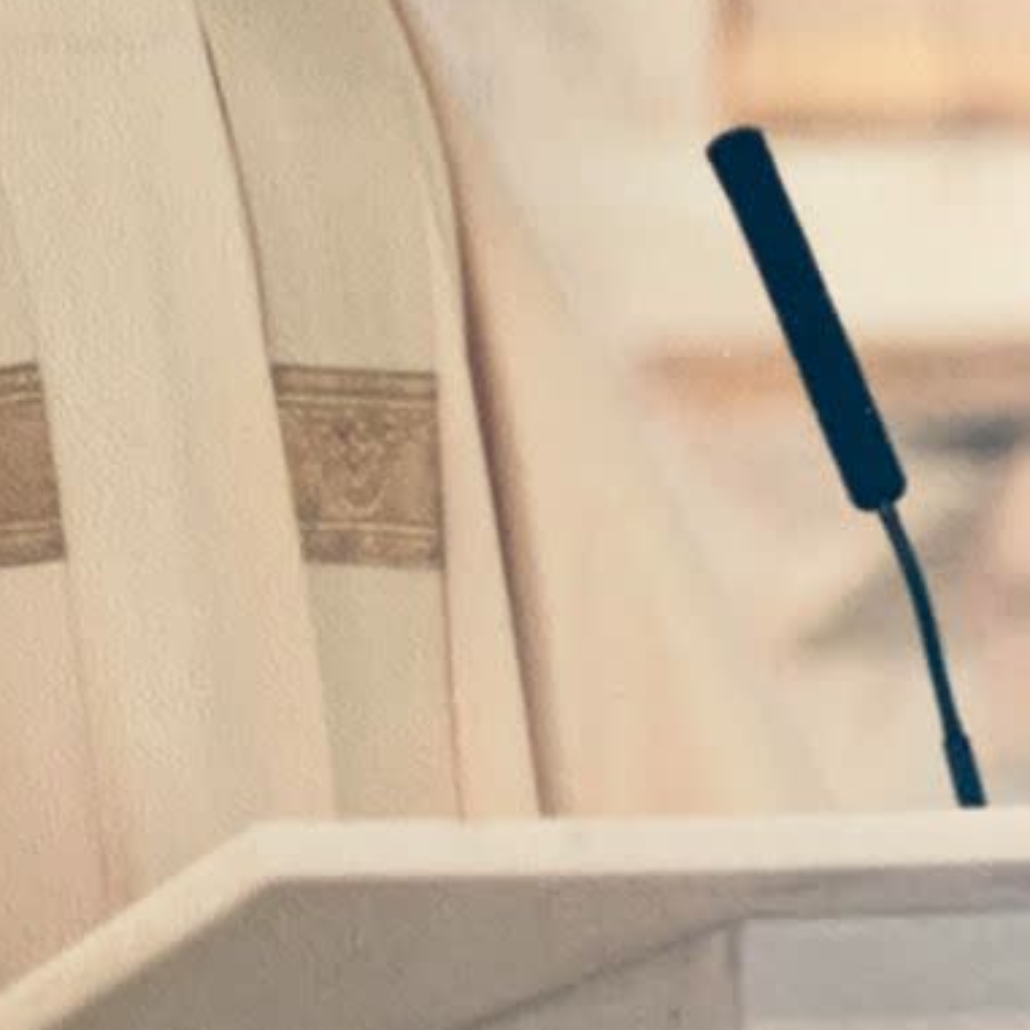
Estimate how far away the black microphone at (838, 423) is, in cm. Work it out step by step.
Edge pixels: (727, 128), (987, 798)
Real size parallel to the image plane ≈ 37.8 cm
Size in the image = √((987 − 727)² + (798 − 128)²) = 719 px
Focal length ≈ 10220 px
Depth = focal length × real size ÷ size in the image = 10220 × 37.8 ÷ 719 = 537.3 cm
